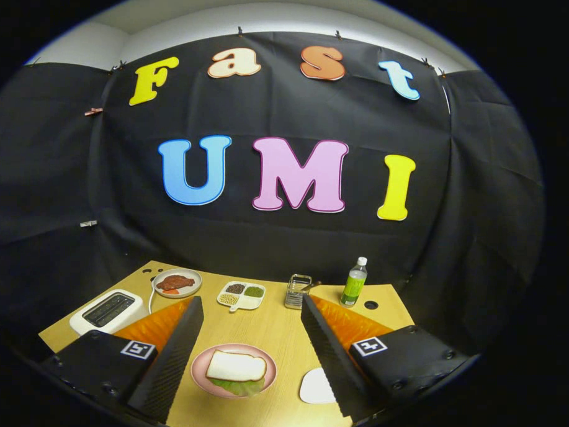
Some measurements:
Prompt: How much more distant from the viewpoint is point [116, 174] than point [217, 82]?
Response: Roughly 4.5 in

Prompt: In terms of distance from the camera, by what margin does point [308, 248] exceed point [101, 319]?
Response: Roughly 22.3 in

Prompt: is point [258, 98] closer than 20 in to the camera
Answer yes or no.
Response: No

